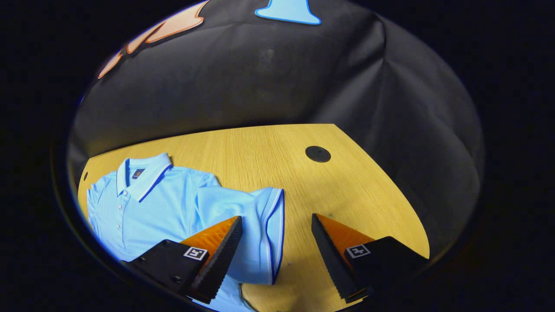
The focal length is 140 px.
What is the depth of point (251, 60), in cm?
21.5
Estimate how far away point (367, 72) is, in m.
0.303
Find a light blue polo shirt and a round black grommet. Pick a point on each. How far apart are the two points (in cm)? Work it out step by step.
Light blue polo shirt: at (169, 203), depth ≈ 15.2 cm
Round black grommet: at (318, 154), depth ≈ 27.8 cm
Difference in the image plane ≈ 26.4 cm
Depth difference = 27.8 - 15.2 = 12.6 cm
Straight-line distance = √(difference in the image plane² + depth difference²) = √(26.4² + 12.6²) = 29.3 cm
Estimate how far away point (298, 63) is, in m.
0.246
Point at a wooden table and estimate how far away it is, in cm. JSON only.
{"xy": [347, 186], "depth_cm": 21.2}
